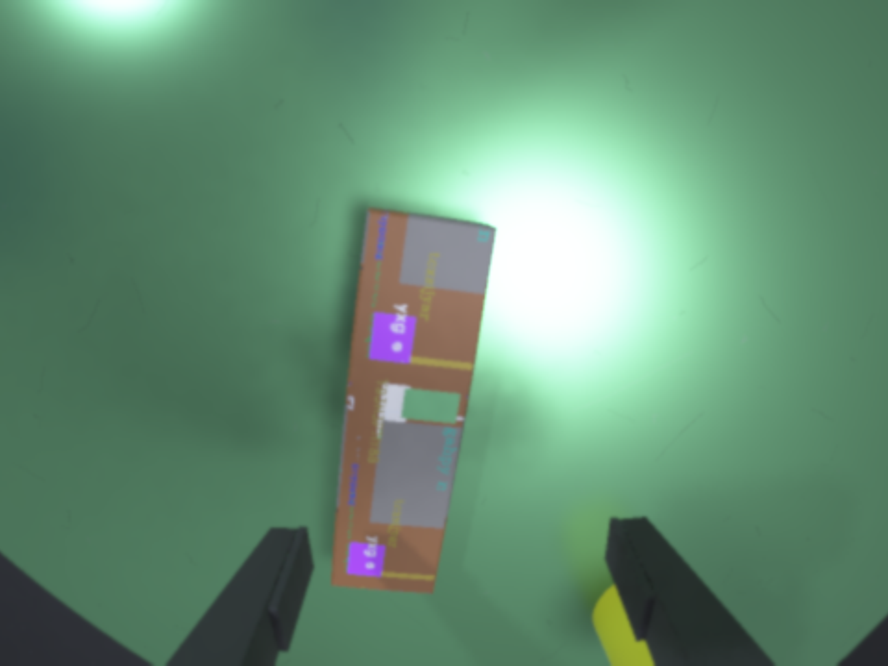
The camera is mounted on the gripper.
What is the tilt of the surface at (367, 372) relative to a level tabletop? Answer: 0°
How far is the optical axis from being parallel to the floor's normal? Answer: 16°
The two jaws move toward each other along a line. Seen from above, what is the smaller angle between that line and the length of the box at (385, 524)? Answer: 80°
